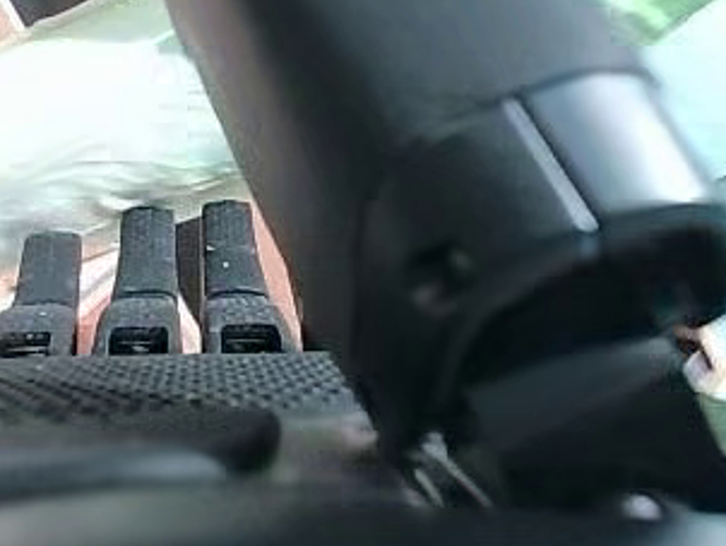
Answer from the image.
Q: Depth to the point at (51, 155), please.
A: Maybe 0.149 metres.
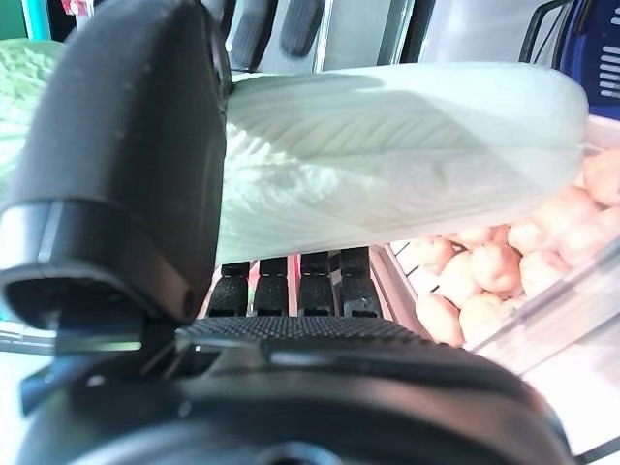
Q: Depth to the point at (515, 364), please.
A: Maybe 0.302 metres.
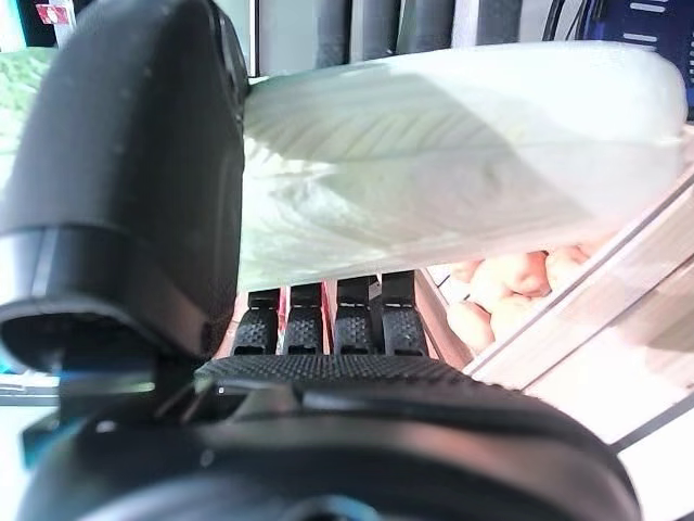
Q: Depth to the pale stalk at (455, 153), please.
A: Maybe 0.092 metres.
